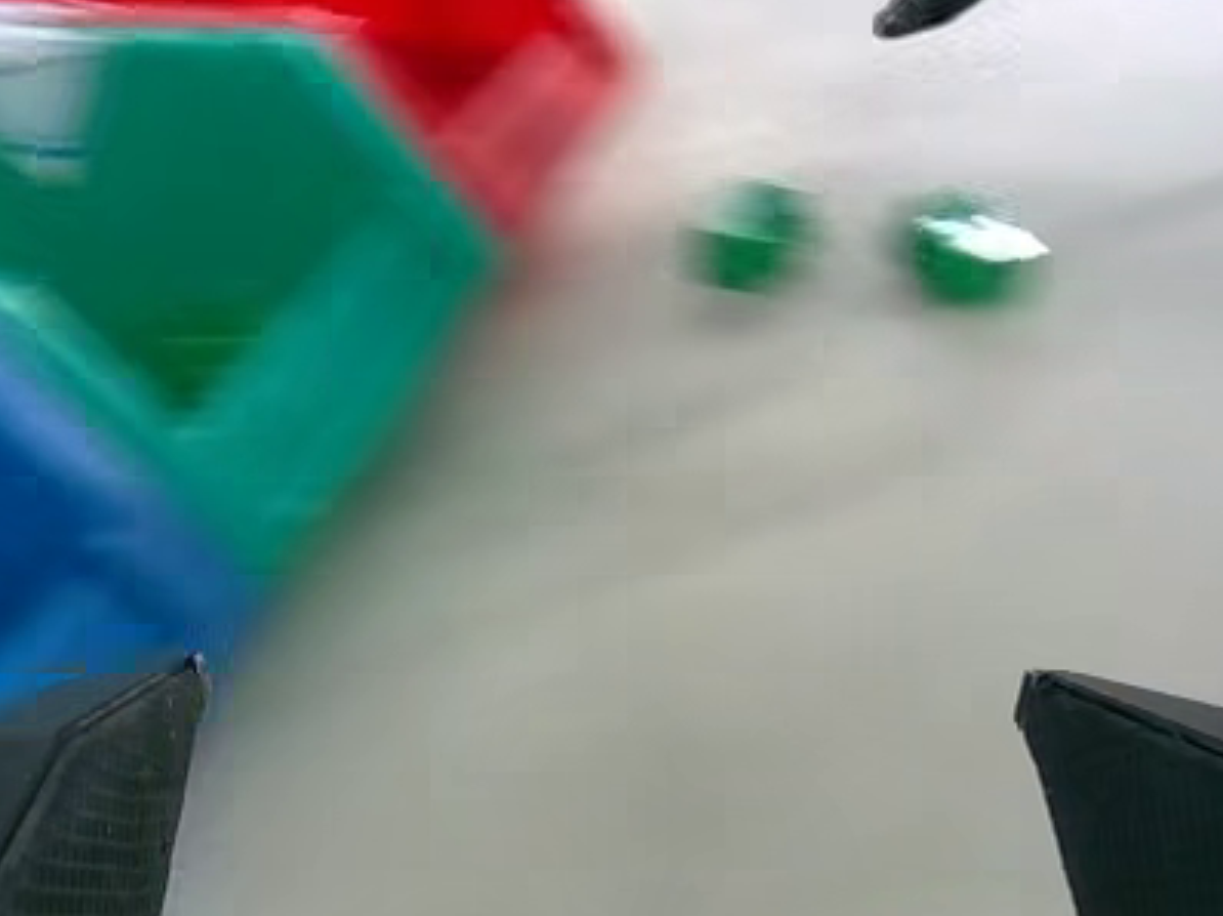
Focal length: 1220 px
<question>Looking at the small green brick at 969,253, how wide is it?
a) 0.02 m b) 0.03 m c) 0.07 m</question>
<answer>b</answer>
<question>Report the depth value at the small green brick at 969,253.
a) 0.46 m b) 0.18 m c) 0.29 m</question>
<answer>c</answer>
